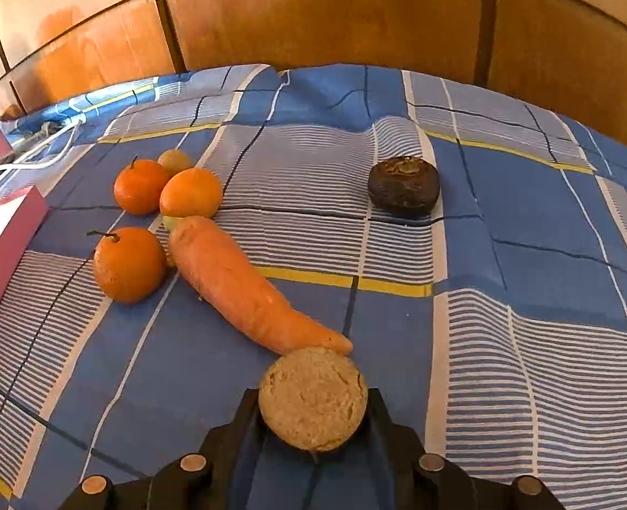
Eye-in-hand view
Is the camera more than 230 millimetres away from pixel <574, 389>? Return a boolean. False
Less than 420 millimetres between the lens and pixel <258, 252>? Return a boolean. True
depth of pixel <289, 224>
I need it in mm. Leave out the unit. 189
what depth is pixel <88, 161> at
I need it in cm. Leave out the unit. 28.8
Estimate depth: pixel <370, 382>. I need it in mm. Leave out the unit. 122
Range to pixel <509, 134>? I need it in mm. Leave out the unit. 250
